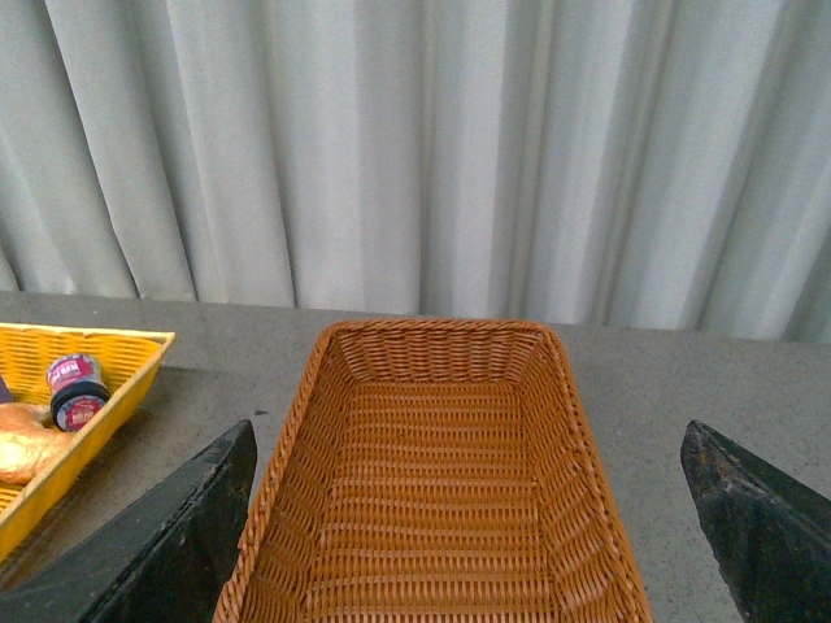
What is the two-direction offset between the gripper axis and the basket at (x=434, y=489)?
right 0.6 centimeters, down 27.0 centimeters
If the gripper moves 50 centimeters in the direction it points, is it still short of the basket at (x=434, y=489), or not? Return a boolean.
false
